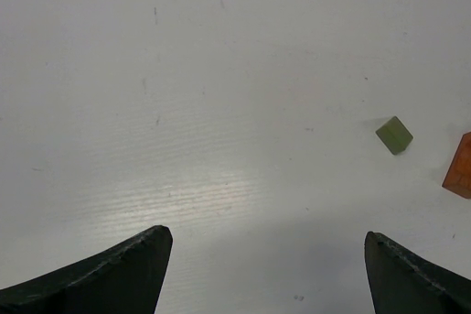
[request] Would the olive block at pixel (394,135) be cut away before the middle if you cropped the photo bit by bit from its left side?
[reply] no
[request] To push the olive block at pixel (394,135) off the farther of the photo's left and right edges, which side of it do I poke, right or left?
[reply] right
